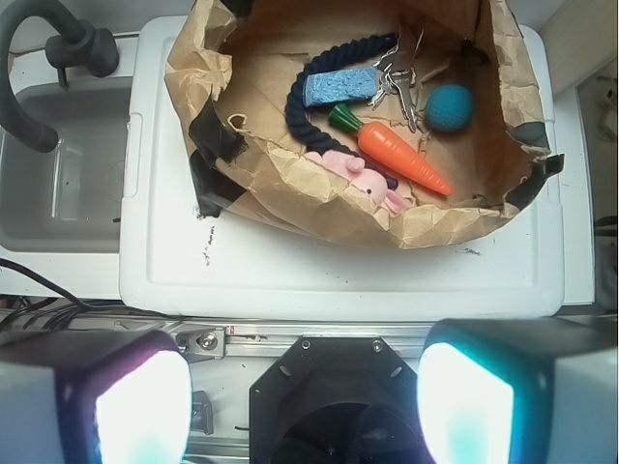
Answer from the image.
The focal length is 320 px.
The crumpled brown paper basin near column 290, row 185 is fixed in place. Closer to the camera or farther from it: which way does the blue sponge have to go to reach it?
closer
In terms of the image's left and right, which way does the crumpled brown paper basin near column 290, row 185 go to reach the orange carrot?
right
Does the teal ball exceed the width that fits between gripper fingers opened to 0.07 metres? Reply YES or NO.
NO
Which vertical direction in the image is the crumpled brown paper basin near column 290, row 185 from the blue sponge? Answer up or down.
down
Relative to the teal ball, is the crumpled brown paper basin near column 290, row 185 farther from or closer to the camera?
closer
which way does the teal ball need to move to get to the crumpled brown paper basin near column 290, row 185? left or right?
left
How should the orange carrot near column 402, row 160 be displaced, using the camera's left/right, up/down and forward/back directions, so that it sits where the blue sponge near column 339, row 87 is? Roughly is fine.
0.05 metres to the left; 0.06 metres up; 0.00 metres back
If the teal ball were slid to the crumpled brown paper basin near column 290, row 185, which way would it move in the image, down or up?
down
